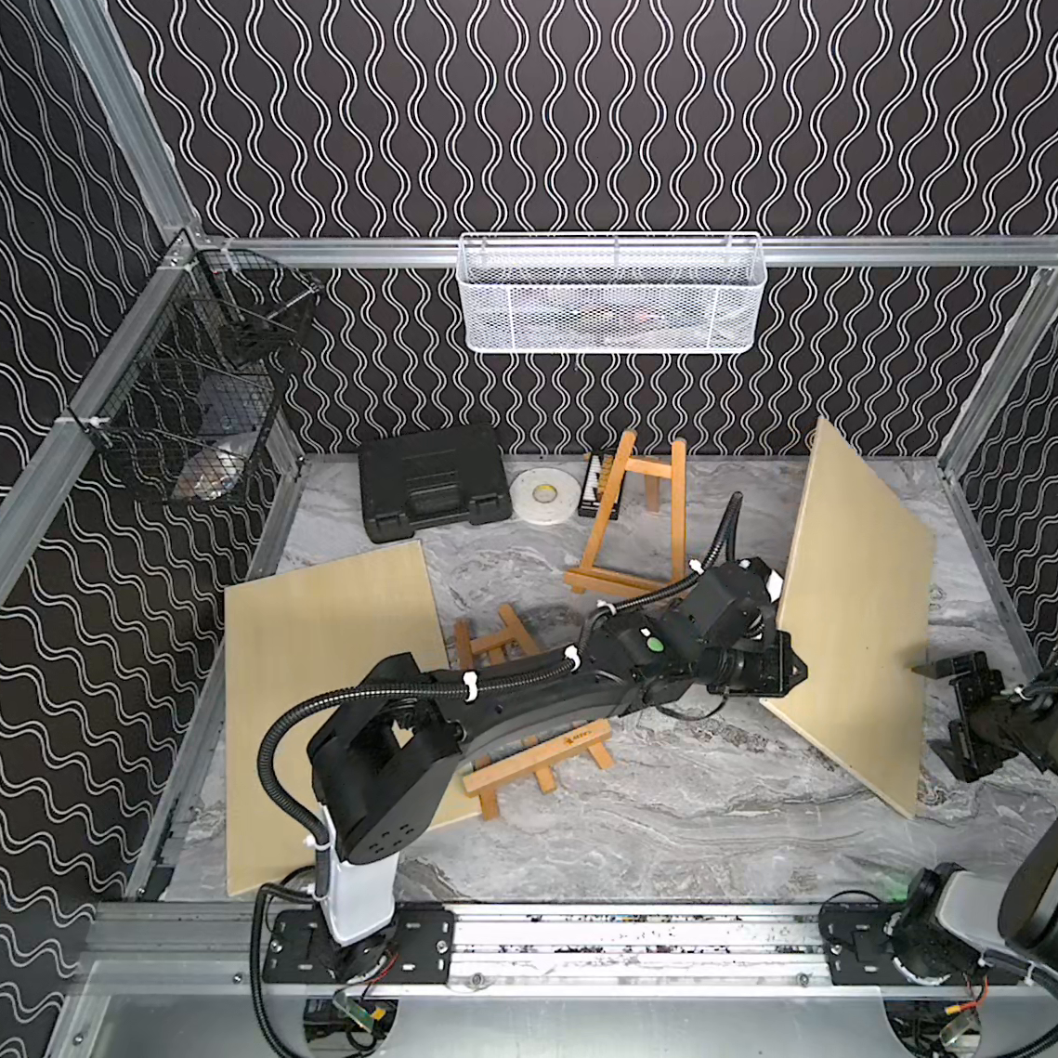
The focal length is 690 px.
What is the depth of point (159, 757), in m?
0.899
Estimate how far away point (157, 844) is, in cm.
87.4
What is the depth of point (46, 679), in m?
0.699
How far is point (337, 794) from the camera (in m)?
0.483
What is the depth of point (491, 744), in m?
0.514
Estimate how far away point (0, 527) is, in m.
0.631
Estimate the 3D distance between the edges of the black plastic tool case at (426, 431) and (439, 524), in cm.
20.2
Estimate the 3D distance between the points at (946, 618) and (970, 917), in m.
0.523
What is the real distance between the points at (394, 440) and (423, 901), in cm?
74.0
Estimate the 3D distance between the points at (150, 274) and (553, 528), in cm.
64.8
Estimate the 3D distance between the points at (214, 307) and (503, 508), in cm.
49.7
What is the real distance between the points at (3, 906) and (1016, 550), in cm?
134.4
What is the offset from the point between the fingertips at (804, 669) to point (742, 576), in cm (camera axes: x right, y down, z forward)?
-10.2, -11.4, -13.9
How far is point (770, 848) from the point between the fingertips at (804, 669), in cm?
23.0
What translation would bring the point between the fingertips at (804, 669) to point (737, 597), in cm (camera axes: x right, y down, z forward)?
-11.5, -9.7, -17.4
